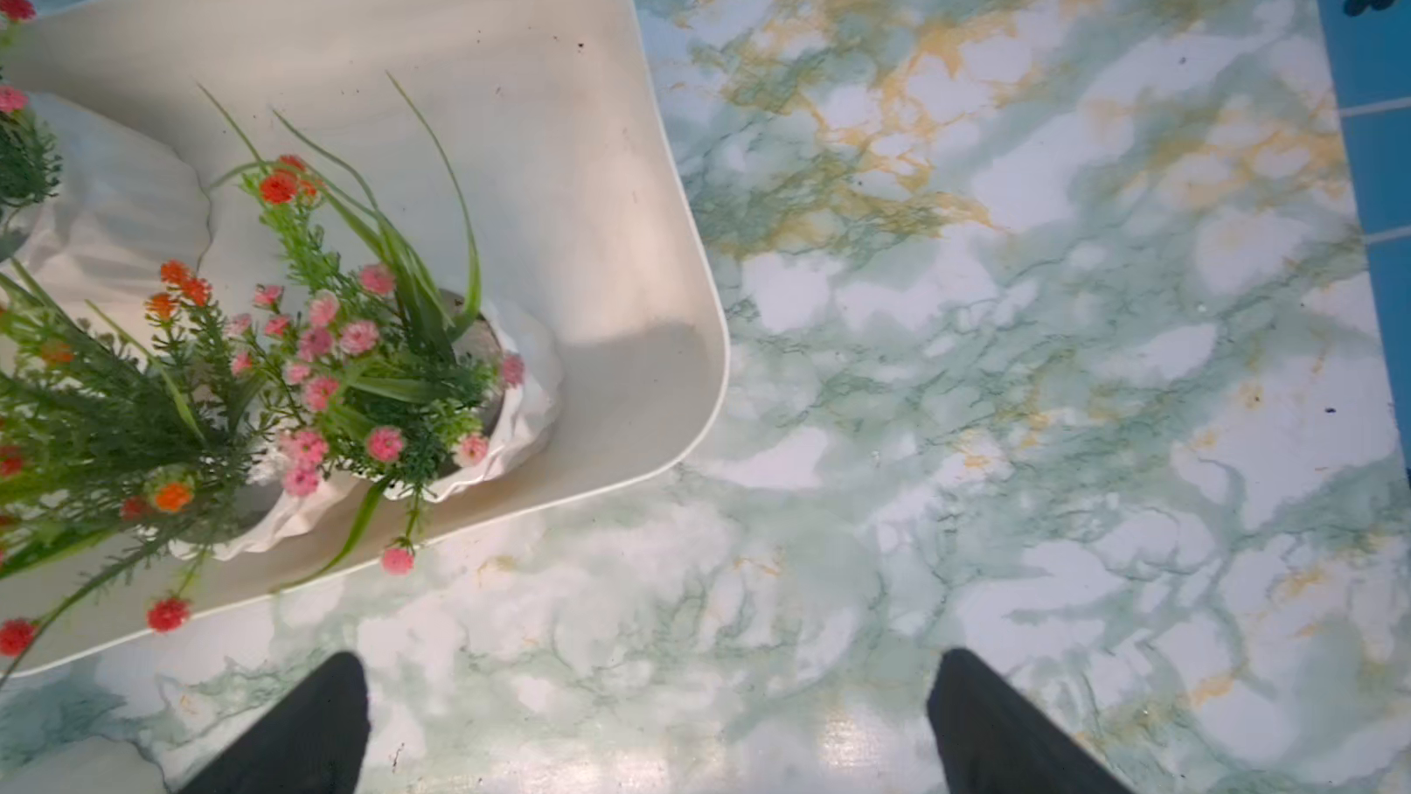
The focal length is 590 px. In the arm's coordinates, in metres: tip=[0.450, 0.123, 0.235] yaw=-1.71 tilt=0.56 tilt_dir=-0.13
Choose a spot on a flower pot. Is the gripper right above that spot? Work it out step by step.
Flower pot: at (126, 214)
Where the gripper would land: (638, 492)
Offset right in the image ~ -0.241 m
Offset up in the image ~ 0.124 m
Image right, in the arm's axes = (cos(yaw), sin(yaw)) = (cos(-1.71), sin(-1.71)) = (-0.139, -0.990)
Image up, in the arm's axes = (-sin(yaw), cos(yaw)) = (0.990, -0.139)
Move = offset right * image right + offset up * image up = -0.241 * (-0.139, -0.990) + 0.124 * (0.990, -0.139) = (0.156, 0.221) m
New position = tip + move = (0.450, 0.123) + (0.156, 0.221) = (0.606, 0.344) m
Length of the move = sqrt(0.156**2 + 0.221**2) = 0.271 m
Lined up (within 0.02 m)? 0.271 >= 0.02, so no
